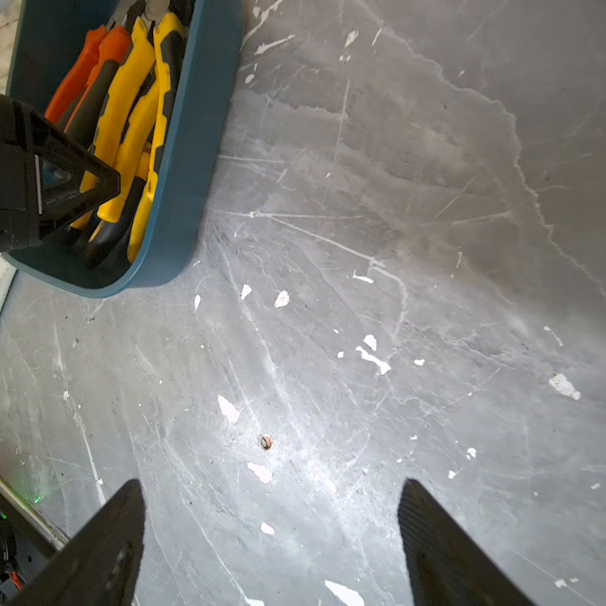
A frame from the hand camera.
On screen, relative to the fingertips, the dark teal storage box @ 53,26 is higher.
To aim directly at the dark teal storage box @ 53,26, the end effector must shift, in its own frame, up.
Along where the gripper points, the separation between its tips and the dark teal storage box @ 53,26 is 0.261 m.
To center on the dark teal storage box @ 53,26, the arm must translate left.
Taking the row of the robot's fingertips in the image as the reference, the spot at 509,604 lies below it.
